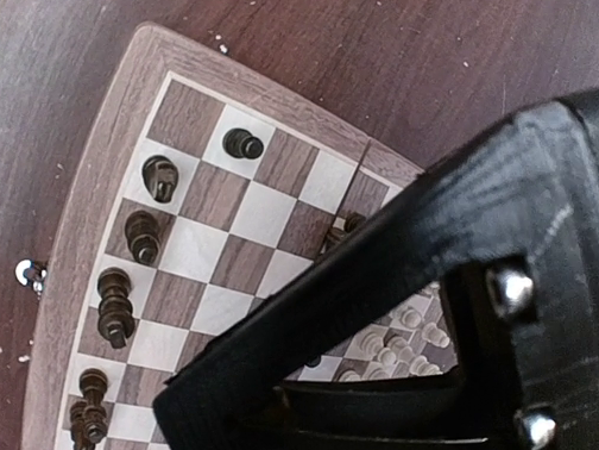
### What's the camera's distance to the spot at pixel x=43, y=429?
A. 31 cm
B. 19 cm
B.

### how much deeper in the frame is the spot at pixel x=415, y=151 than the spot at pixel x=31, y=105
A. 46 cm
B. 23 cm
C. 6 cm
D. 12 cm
D.

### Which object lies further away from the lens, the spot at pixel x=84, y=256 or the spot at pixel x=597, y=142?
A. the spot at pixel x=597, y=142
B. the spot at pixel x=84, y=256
B.

